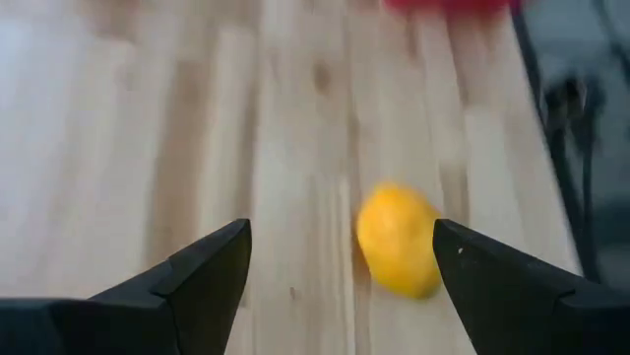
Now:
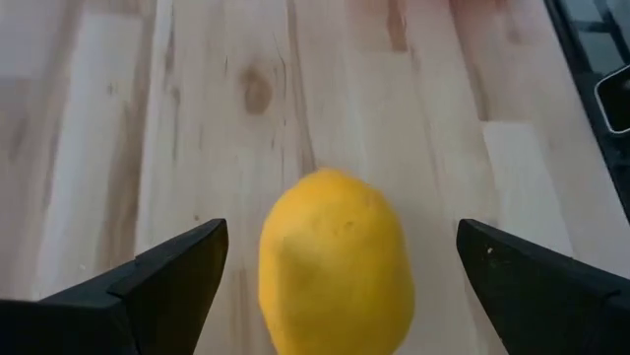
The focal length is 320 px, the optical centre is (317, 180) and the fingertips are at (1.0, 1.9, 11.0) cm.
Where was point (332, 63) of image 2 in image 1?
[369, 62]
